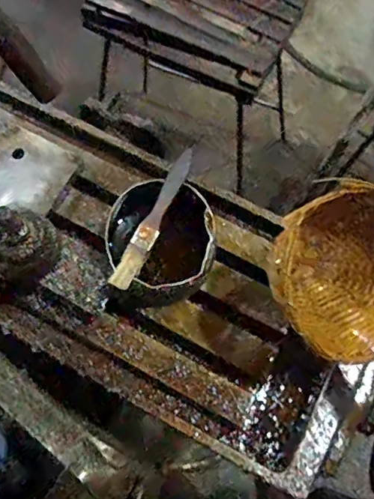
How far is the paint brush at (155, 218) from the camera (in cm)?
45.7
